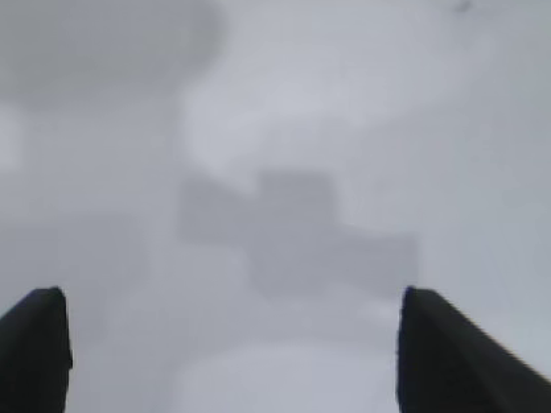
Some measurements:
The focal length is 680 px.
In this picture, how far from the camera is point [255, 157]? Answer: 21.2 cm.
Need the closer of point [426, 358] and point [424, 224] to the camera. Answer: Point [426, 358].
Depth order question: does point [9, 42] come after point [31, 318] going away from the camera? Answer: Yes.
If I'm looking through this camera, how far away is point [312, 38]? Answer: 20.8 cm.
At what distance from the camera does point [438, 244] appear? Answer: 22.3 cm.
